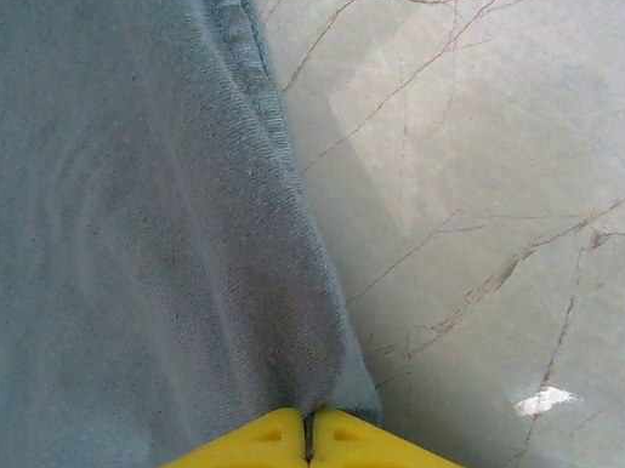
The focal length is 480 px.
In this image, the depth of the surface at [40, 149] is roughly 5.6 inches.
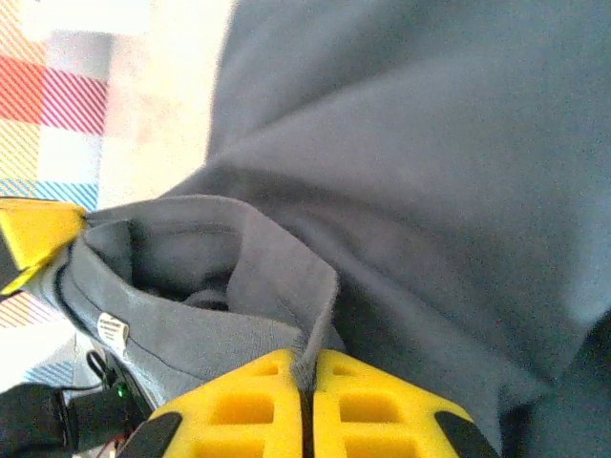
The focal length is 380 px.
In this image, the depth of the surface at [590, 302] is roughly 4.3 inches.
